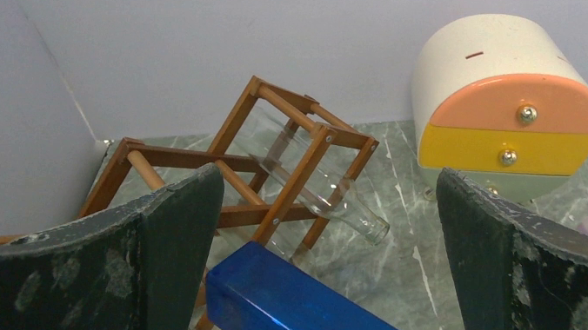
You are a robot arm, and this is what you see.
- the reddish-brown rack at [304, 175] offset from fingertips along pointing direction: 5 inches
- the reddish-brown rack at [304, 175] left/right of gripper: Left
